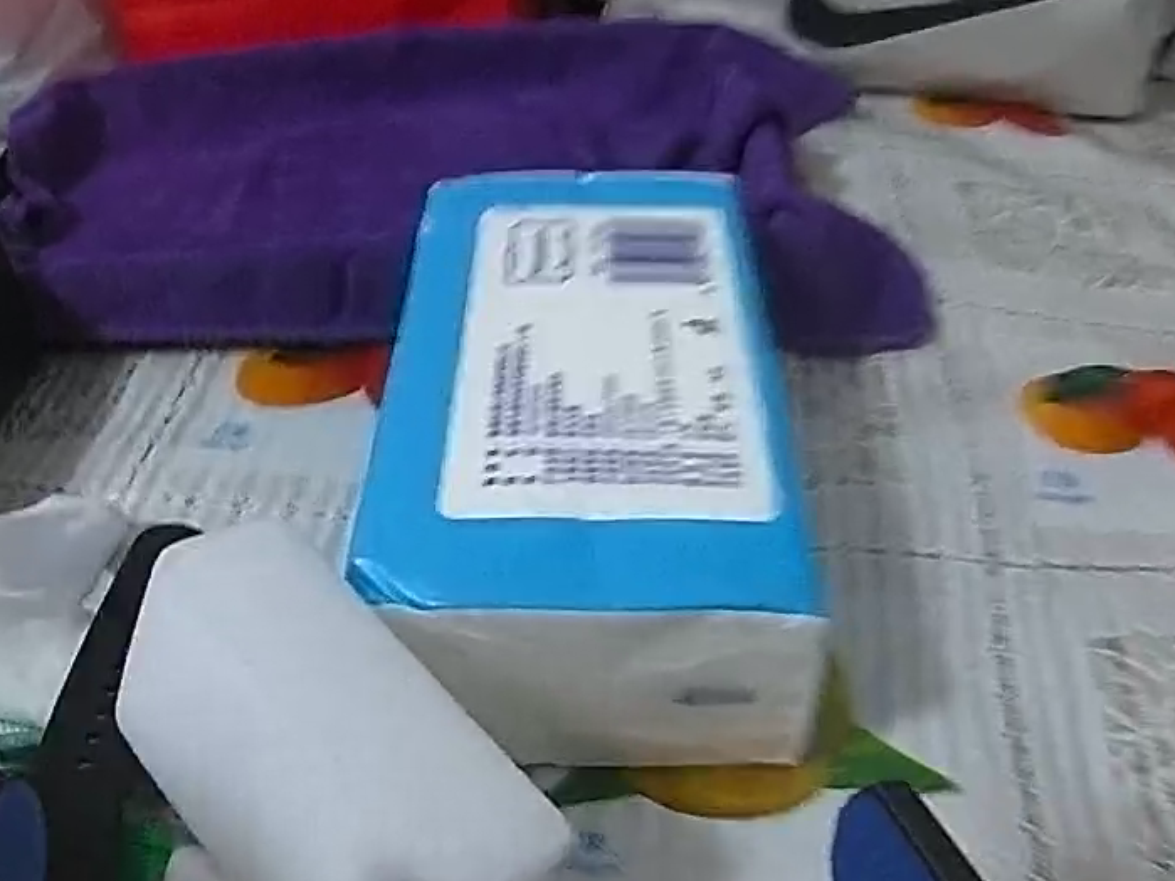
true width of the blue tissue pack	8.5 centimeters
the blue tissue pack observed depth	18.8 centimeters
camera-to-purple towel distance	42.4 centimeters
